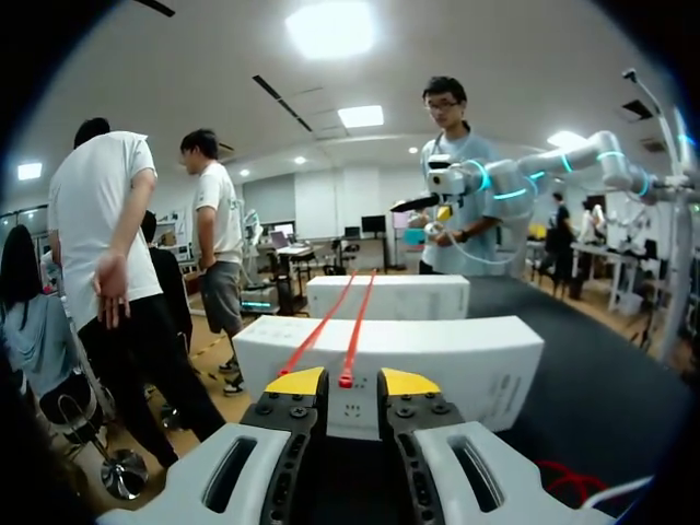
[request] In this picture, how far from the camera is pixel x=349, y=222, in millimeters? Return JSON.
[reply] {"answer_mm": 5247}
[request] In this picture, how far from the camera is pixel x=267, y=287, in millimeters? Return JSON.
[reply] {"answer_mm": 2669}
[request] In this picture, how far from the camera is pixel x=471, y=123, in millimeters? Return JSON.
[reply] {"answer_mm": 2734}
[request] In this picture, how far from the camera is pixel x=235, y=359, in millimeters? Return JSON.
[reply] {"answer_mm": 1451}
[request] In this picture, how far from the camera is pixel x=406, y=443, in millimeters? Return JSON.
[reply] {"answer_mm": 63}
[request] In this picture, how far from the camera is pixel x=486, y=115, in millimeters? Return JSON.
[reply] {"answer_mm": 2396}
